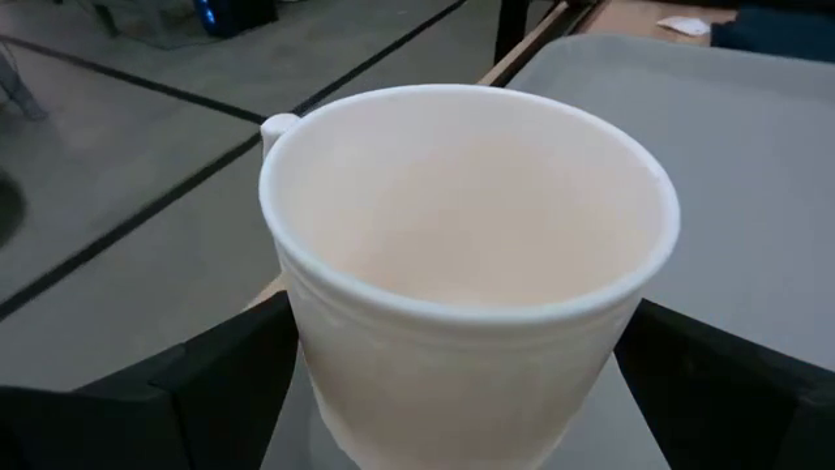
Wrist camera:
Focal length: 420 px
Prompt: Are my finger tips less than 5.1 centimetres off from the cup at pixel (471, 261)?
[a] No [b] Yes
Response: [b] Yes

